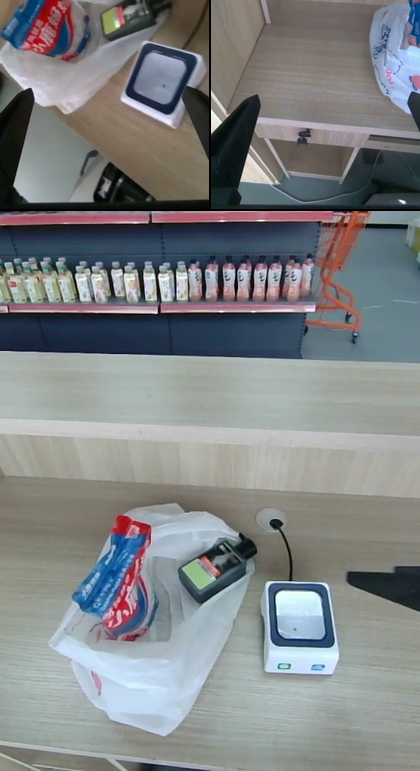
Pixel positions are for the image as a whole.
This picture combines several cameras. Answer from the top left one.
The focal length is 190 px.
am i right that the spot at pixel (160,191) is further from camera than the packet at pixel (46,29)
No

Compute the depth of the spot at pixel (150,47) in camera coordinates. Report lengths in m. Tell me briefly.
The spot at pixel (150,47) is at a depth of 0.31m.

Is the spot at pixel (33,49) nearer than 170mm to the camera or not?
No

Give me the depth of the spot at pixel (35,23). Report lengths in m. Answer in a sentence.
The spot at pixel (35,23) has a depth from the camera of 0.35m.

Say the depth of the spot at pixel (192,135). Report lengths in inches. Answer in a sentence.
From the lens, the spot at pixel (192,135) is about 12in away.

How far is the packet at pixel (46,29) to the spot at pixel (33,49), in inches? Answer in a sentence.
A straight line from the packet at pixel (46,29) to the spot at pixel (33,49) would be 2in long.

